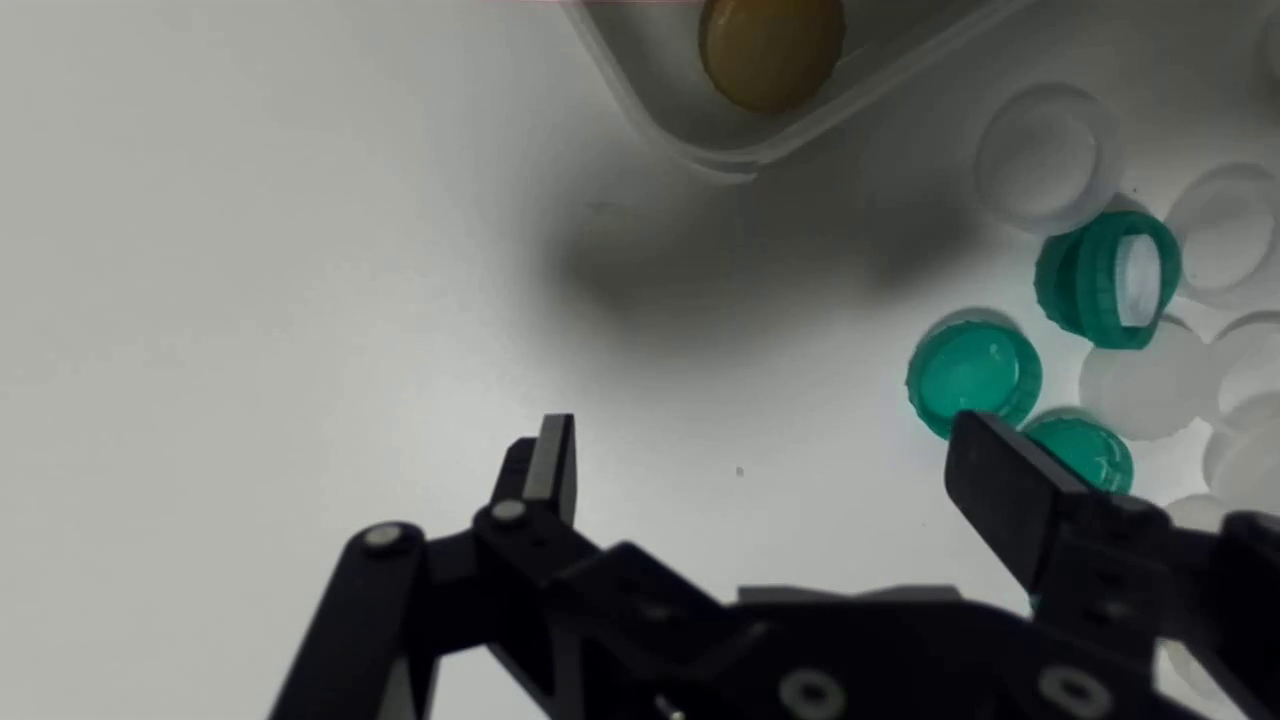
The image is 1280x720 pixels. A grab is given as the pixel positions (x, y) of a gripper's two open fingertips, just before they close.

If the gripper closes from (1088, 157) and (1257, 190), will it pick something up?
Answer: No

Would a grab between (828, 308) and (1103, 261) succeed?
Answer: No

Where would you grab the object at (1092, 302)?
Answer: [[1072, 373], [1142, 176]]

